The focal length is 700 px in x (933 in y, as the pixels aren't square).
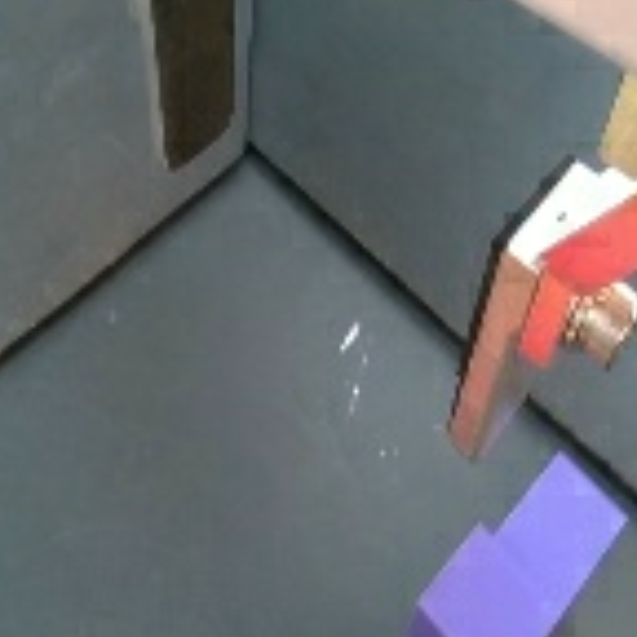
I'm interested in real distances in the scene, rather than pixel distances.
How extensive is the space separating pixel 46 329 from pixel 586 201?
1.068 feet

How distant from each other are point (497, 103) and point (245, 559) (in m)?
0.218

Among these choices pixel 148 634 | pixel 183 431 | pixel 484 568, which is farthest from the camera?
pixel 183 431

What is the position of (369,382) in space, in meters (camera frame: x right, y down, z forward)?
(0.027, 0.026, 0.368)

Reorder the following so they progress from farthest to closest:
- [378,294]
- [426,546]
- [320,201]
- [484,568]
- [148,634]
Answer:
1. [320,201]
2. [378,294]
3. [426,546]
4. [148,634]
5. [484,568]

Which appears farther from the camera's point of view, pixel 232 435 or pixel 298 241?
pixel 298 241

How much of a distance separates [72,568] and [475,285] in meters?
0.230

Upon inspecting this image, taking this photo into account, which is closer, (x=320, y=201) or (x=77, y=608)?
(x=77, y=608)

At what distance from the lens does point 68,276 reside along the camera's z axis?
38.1 cm

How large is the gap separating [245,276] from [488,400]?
0.283 metres

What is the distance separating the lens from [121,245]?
0.401m

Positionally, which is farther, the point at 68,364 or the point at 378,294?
the point at 378,294

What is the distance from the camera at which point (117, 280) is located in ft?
1.298

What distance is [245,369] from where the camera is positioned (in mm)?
368

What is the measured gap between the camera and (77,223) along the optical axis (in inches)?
15.06

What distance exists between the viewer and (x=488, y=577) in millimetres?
205

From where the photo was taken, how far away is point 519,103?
1.211ft

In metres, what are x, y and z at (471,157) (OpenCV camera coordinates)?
(0.081, -0.064, 0.380)

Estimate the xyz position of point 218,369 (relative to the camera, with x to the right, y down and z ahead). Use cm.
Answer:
(-5.3, 2.1, 36.7)

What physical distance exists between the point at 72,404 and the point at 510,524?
0.221m

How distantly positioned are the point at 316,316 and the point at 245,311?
4.0 cm

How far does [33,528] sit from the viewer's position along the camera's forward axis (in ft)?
1.027

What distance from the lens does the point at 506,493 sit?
33.8 centimetres
